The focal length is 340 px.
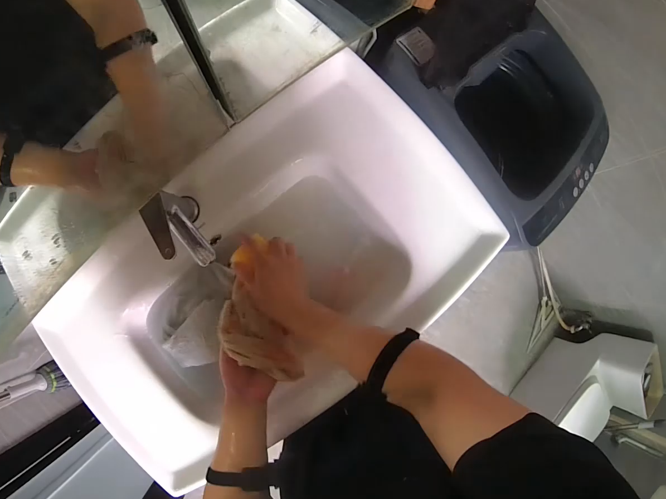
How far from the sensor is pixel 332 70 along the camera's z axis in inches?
21.42

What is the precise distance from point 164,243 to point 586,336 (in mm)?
1786

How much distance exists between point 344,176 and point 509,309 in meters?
1.24

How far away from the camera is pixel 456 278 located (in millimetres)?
576

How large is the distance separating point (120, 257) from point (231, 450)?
366mm

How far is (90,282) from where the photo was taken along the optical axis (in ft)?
1.62

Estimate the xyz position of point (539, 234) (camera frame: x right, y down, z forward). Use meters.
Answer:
(0.417, -0.022, 0.593)

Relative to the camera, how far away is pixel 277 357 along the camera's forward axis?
0.46m

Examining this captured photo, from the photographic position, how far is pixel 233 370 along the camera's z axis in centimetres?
44.0

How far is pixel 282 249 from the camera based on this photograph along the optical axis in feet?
1.69

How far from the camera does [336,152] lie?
1.860ft

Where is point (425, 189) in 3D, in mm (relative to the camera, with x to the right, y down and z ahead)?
(159, -99, 566)

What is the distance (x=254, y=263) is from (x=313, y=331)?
13.0cm

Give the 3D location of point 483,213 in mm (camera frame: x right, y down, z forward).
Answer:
(273, -60, 572)

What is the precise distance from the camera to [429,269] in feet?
1.89

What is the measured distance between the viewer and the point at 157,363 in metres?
0.55

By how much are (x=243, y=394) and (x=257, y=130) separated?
42.2cm
